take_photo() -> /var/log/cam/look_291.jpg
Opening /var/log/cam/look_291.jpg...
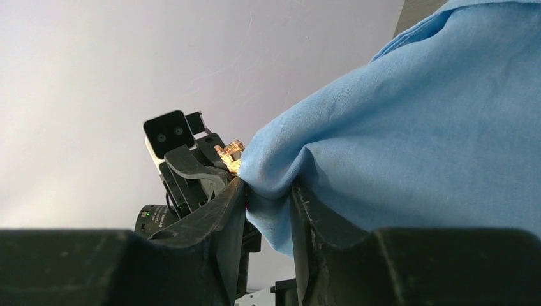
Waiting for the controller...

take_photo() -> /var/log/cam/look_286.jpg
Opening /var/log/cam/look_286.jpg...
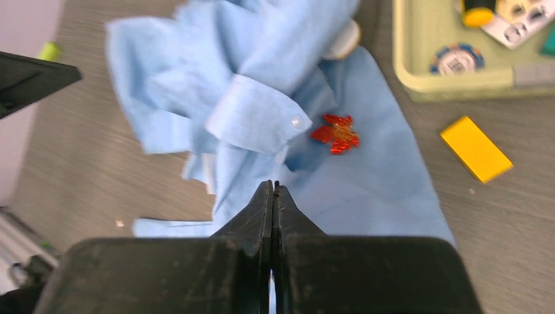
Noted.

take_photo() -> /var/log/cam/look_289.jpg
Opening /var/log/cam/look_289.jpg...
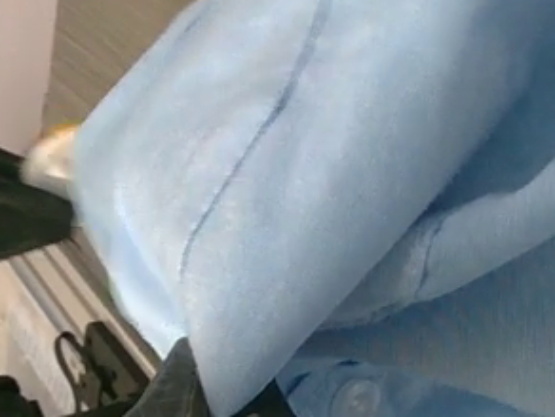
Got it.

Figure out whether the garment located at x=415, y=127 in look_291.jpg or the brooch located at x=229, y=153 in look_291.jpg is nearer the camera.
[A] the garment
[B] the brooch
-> A
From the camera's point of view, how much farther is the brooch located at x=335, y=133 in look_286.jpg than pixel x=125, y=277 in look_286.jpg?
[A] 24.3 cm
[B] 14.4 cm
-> A
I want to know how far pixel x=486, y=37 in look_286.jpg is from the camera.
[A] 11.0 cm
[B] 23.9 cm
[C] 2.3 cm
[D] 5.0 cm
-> B
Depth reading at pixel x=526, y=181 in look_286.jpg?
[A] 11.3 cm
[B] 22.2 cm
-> B
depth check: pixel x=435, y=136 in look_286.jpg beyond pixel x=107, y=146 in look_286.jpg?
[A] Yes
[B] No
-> B
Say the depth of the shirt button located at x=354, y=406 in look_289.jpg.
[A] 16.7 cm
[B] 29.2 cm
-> A
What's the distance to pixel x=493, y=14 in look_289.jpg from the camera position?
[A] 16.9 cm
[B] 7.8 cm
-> A
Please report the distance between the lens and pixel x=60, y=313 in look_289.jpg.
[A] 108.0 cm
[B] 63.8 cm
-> B
